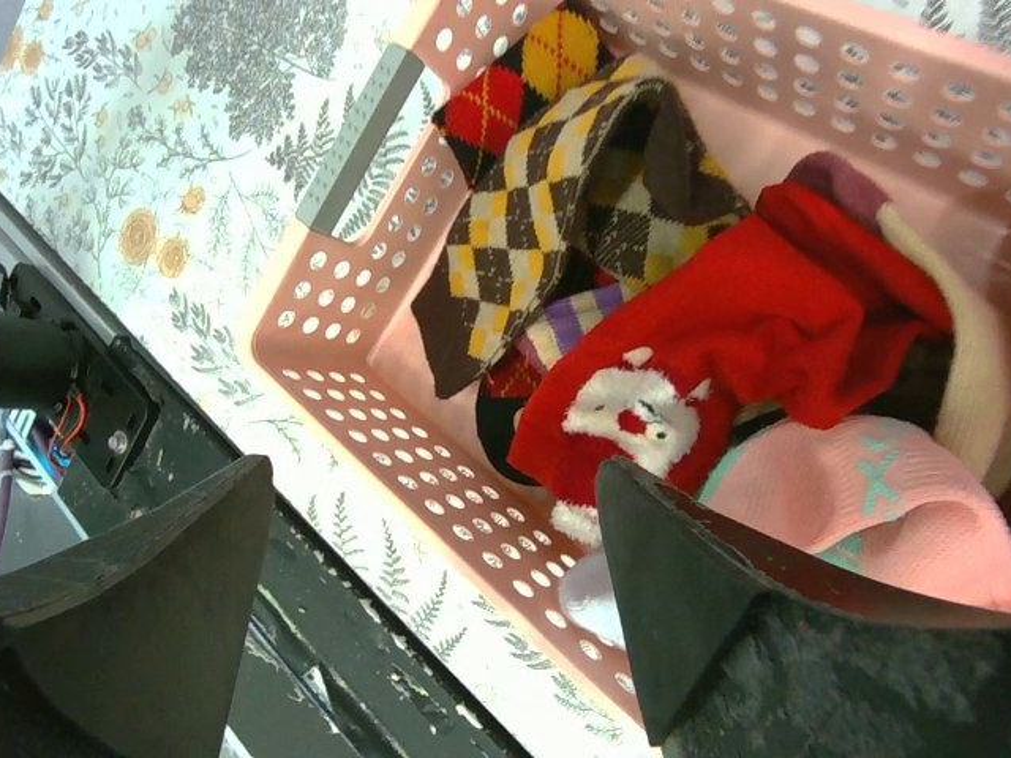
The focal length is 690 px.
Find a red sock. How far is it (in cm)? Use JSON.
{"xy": [787, 316], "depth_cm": 21.6}
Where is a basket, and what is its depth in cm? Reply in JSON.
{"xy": [964, 125], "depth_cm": 20.0}
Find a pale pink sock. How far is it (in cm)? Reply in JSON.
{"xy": [856, 490], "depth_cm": 18.8}
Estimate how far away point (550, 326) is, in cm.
27.5
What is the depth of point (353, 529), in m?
0.362
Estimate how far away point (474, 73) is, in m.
0.291
